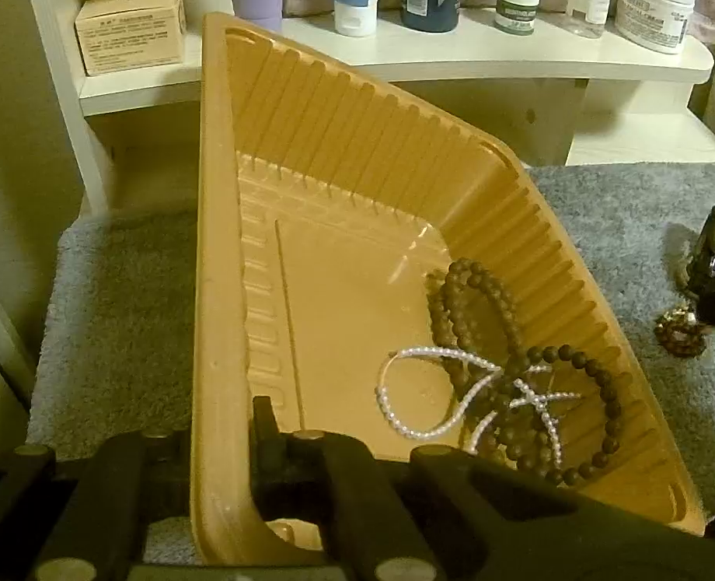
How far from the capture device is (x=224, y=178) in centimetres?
17.0

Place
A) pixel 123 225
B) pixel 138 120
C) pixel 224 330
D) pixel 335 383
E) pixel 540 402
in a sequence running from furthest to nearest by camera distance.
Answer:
pixel 138 120, pixel 123 225, pixel 540 402, pixel 335 383, pixel 224 330

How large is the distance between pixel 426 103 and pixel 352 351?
16.5 cm

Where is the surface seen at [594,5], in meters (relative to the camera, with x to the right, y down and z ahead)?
(0.182, -0.199, 0.359)

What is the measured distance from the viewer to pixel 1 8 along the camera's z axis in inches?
12.40

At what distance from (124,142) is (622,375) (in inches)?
13.55

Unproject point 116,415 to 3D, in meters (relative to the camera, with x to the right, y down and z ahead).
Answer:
(-0.115, 0.062, 0.260)

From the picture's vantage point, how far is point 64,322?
29.4 centimetres

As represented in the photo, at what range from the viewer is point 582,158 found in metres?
0.449

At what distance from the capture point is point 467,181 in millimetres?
356

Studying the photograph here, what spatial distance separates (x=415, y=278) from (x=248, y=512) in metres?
0.232

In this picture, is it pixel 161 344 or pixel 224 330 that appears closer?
pixel 224 330

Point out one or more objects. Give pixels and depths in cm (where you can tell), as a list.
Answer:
- grey carpet [128,319]: 30.0 cm
- orange plastic tray [243,209]
- white pearl strand [439,396]
- white shelf [485,58]: 33.8 cm

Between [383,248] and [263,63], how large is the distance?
11.7cm

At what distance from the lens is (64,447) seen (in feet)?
0.802

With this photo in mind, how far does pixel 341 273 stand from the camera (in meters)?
0.279

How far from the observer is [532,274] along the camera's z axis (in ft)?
1.008

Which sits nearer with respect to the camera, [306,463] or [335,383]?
[306,463]
